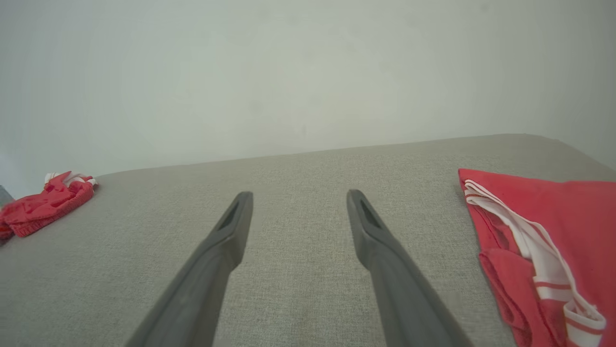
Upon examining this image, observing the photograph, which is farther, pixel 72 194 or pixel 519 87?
pixel 519 87

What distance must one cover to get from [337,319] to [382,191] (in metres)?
0.171

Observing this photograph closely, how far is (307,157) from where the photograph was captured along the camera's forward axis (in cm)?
43.9

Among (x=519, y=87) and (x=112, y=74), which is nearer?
(x=519, y=87)

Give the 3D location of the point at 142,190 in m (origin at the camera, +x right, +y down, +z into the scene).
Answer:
(-0.301, 0.000, 0.421)

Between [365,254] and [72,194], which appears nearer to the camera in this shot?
[365,254]

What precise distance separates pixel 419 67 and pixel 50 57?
0.933m

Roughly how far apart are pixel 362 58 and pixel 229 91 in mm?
318

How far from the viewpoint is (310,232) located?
261 mm

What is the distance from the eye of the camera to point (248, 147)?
2.115ft

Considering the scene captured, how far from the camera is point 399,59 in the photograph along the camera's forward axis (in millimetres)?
490

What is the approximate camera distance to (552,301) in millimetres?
155

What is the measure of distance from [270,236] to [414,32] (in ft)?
1.602

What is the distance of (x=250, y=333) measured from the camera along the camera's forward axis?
18.7 cm

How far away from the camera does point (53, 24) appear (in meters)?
0.538

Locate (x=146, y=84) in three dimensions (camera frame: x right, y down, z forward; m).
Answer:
(-0.414, -0.271, 0.589)

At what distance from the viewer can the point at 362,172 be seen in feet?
1.151

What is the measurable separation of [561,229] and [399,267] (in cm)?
21.7

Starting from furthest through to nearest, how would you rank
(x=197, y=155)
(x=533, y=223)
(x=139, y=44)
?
(x=197, y=155) → (x=139, y=44) → (x=533, y=223)

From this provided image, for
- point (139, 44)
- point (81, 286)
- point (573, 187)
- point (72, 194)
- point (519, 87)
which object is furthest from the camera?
point (139, 44)

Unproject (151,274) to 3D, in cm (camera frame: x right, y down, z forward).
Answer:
(-16.9, 9.0, 24.9)

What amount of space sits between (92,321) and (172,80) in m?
0.552

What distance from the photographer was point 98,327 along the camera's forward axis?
0.690 ft
